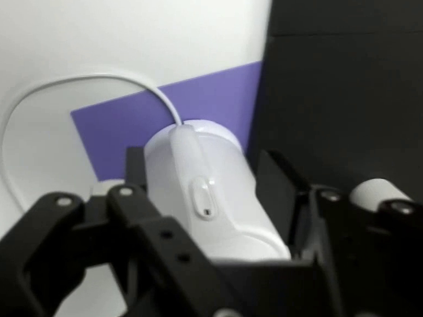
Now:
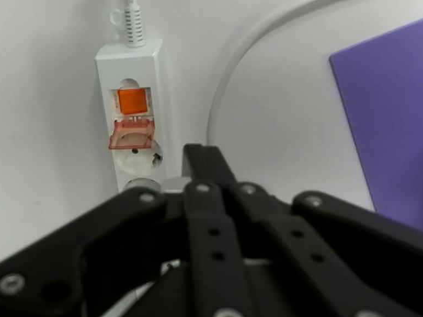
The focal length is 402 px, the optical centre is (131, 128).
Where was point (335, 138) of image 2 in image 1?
[78, 159]
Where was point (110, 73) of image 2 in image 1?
out of view
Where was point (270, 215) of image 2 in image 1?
on the gripper
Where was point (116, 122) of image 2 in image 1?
out of view
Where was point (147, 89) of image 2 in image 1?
out of view
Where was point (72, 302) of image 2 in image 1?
on the gripper
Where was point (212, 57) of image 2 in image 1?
out of view
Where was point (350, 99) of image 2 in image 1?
[85, 137]
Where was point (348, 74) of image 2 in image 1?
[82, 123]
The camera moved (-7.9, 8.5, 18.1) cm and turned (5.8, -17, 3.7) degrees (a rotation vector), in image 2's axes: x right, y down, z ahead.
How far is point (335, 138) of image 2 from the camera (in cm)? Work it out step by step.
Match in image 1: (78, 159)
Lens distortion: small
Without the rotation = (78, 159) rotated by (-5.8, 17, -3.7) degrees = (202, 201)
Shift in x = 202 − 335 = -133 px
Pixels from centre = 202 − 131 = 71 px
Depth = (focal length × move right − pixels from centre × move ahead) ÷ shift = (402 × (-7.9) − 71 × 18.1) ÷ (-133) = (-3175.8 − 1285.1) ÷ (-133) = -4460.9 ÷ (-133) = 33.5 cm
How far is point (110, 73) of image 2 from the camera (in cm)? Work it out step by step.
Match in image 1: out of view, so can't triangulate
Depth ≈ 30.0 cm
